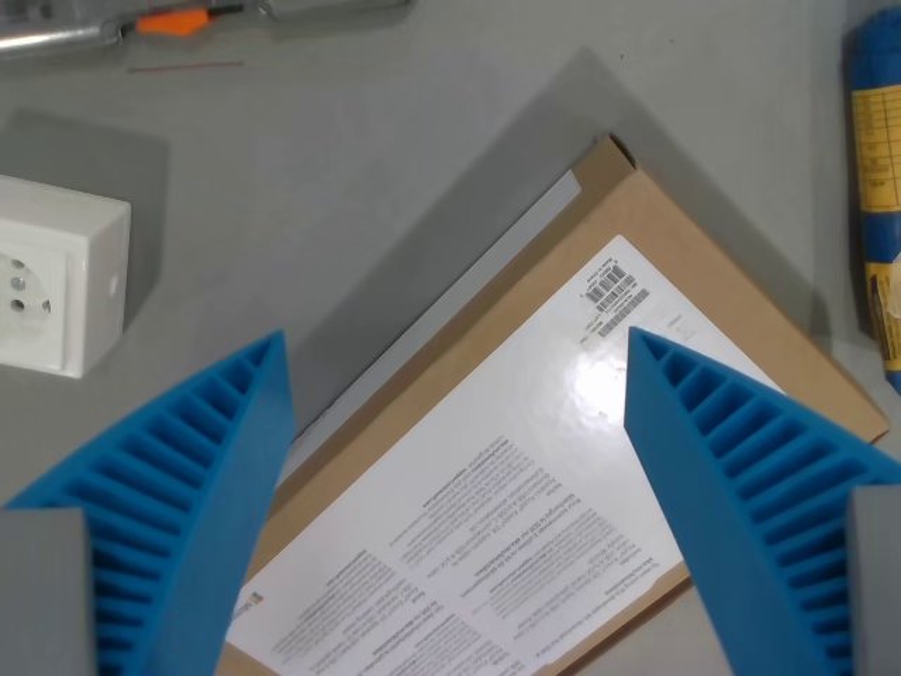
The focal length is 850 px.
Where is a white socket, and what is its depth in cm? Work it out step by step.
Pixel: (57, 275)
Edges: (55, 375), (66, 188)
Span in pixels = sqrt((66 - 55)^2 + (375 - 188)^2) = 187 px
Physical span: about 7.6 cm
Distance = focal length * physical span / span in pixels = 850 * 7.6 / 187 = 34.5 cm
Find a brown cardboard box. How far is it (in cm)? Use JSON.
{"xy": [606, 240], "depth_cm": 30.2}
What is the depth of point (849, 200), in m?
0.359
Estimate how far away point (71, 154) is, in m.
0.346
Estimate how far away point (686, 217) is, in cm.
29.8
